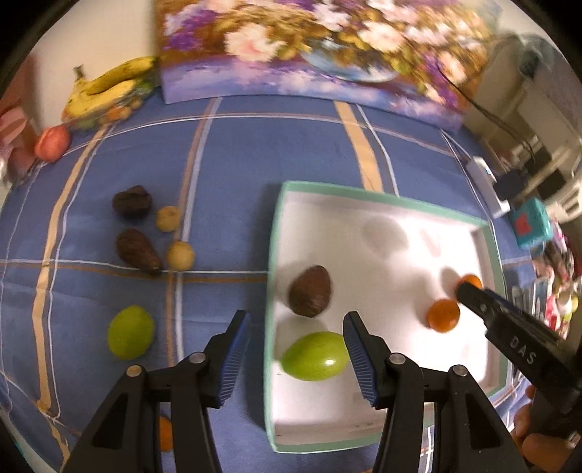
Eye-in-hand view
Operator: Is the green fruit @ (314,356) or is the spot at (400,212) the farther one from the camera? Tell me briefly.
Robot: The spot at (400,212), it's more distant.
Operator: Okay, how far behind the brown avocado @ (309,290) does the spot at (315,186) sit? Tell me briefly.
Robot: Around 3.5 centimeters deeper.
Operator: is the spot at (453,394) behind the spot at (288,103) depth-wise
Robot: No
Operator: How far is the spot at (204,150) from me, looking through this camera? Tell me briefly.
Robot: Somewhere near 23.3 centimeters.
Operator: What's the depth of the spot at (314,257) in this frame? Tell me briefly.
Robot: Approximately 20.5 centimeters.
Operator: Can you estimate how far the green fruit @ (314,356) is from the spot at (127,225)? Tell me briefly.
Robot: Around 22.6 centimeters.
Operator: need distance the spot at (314,257) to the brown avocado @ (309,290)
Tell me briefly.
Robot: The distance is about 4.6 centimeters.
Operator: How far into the scene is the spot at (127,225), counting from the camera? Tell me briefly.
Robot: It's 19.1 centimeters away.
